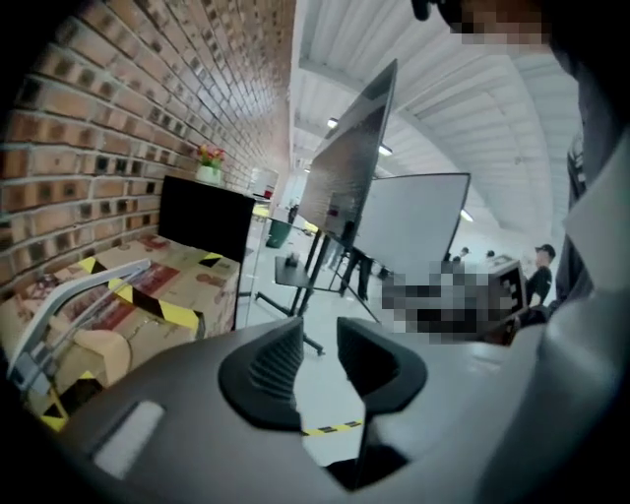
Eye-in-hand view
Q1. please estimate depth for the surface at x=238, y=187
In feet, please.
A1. 4.0

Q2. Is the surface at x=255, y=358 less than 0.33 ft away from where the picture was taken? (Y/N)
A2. Y

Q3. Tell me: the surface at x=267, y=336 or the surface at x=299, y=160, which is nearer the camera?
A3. surface at x=267, y=336

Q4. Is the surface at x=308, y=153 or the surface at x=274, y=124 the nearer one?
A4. surface at x=274, y=124

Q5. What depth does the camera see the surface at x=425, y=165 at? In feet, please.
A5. 8.0

